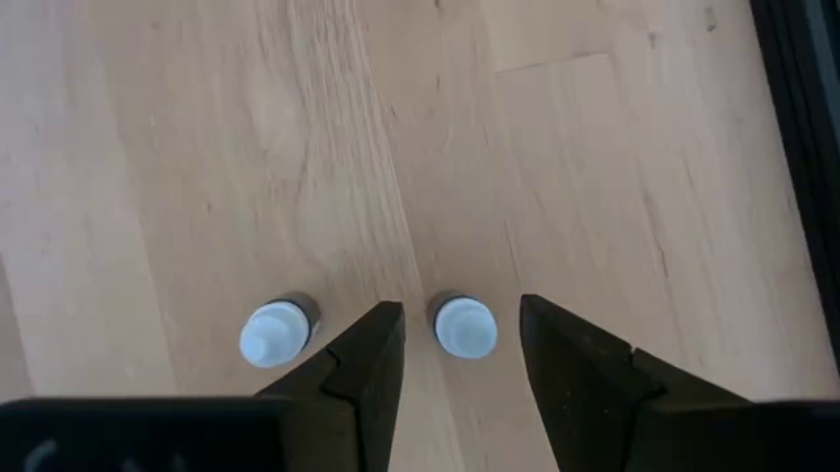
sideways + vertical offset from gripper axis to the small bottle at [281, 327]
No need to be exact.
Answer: left by 5 centimetres / down by 1 centimetre
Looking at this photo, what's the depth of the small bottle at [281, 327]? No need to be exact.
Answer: 11 centimetres
